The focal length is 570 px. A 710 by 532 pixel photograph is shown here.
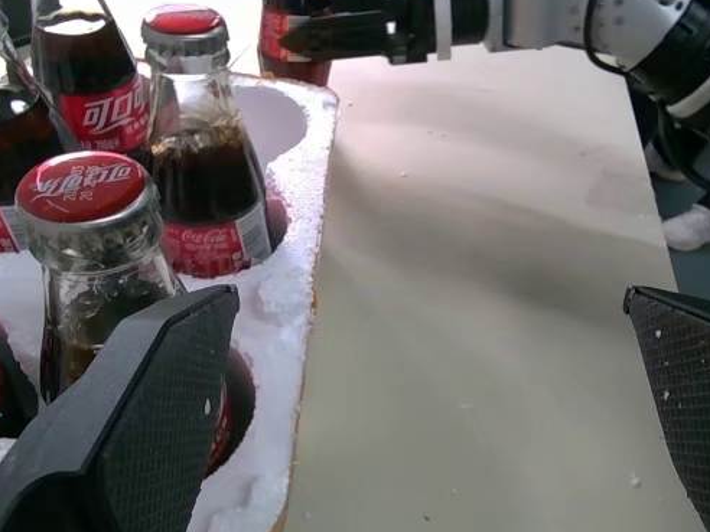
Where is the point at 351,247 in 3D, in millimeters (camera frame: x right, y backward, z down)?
(-2, -365, -12)

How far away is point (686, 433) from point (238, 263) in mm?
175

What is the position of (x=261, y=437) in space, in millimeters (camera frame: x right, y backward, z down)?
(-28, -174, 52)

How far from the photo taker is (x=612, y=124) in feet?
1.725

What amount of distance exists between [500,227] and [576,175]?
4.32 inches

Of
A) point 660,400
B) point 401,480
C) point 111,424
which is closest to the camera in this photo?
point 111,424

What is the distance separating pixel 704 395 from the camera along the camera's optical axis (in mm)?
77

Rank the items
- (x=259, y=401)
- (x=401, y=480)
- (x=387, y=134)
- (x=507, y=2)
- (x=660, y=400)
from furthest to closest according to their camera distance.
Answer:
(x=387, y=134) → (x=507, y=2) → (x=401, y=480) → (x=259, y=401) → (x=660, y=400)

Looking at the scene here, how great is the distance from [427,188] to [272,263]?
8.54 inches

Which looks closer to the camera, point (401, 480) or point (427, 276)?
point (401, 480)

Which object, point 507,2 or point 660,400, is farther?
point 507,2

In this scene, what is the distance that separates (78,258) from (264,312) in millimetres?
91

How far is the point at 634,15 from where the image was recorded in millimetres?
338

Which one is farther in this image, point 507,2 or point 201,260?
point 507,2

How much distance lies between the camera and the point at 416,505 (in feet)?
0.835

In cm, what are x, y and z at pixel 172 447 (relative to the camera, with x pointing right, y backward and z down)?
(-2.4, -7.5, 2.4)

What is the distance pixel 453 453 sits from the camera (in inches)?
10.75

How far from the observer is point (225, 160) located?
0.207 m

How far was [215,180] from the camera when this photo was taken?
20.9cm

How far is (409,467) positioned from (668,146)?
0.300m

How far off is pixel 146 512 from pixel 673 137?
420mm

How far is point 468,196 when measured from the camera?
416mm

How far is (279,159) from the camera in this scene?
272 millimetres
